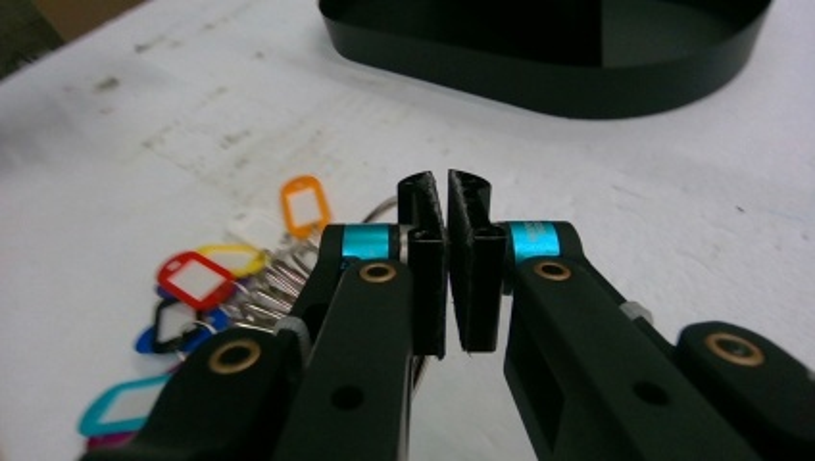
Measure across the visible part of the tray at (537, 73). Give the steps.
Real size: about 23.5 cm
Opposite edges: (348, 59), (748, 59)
Apparent size = 748 - 348 = 400 px
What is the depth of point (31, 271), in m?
0.237
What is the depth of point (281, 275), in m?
0.186
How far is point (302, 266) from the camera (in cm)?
18.8
